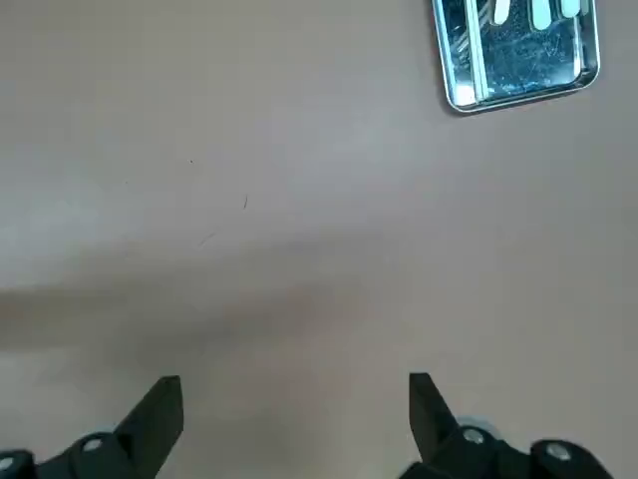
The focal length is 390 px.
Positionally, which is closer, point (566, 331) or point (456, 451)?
point (456, 451)

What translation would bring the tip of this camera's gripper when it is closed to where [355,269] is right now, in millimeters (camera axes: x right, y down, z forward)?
(60, -12, 416)

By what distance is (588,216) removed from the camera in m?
0.549

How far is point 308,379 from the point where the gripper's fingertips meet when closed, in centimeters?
47.2

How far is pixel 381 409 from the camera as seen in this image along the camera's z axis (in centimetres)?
60.2

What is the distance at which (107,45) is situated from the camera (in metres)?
0.538

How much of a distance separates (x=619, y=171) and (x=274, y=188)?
488 millimetres

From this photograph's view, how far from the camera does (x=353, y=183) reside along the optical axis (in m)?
0.554

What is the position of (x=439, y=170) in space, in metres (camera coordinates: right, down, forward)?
(0.169, -0.101, 0.547)

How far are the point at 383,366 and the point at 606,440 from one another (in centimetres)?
36.7

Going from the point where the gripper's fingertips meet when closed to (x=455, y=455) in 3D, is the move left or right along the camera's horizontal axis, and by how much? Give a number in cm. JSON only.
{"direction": "right", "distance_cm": 4.0}

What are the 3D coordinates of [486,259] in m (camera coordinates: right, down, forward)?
(0.244, 0.027, 0.563)

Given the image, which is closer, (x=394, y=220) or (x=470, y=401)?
(x=394, y=220)

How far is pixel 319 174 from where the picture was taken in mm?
554

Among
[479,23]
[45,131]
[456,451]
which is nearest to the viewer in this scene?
[456,451]

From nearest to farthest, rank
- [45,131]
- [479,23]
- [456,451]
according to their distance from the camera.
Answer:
[456,451] → [479,23] → [45,131]

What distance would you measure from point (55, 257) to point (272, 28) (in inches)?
18.47

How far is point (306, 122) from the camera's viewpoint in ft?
1.784

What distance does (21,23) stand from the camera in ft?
1.763

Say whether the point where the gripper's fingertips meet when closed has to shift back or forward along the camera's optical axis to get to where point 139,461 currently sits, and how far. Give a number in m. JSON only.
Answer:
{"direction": "back", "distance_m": 0.048}

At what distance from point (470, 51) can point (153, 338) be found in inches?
24.57

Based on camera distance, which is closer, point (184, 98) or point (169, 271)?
point (184, 98)

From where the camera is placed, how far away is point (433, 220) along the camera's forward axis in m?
0.558

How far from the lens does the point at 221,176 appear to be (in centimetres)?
55.9

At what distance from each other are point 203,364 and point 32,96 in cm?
46.7

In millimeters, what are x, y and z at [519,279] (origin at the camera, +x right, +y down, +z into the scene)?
(294, 57, 566)

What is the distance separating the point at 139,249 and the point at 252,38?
0.347 m
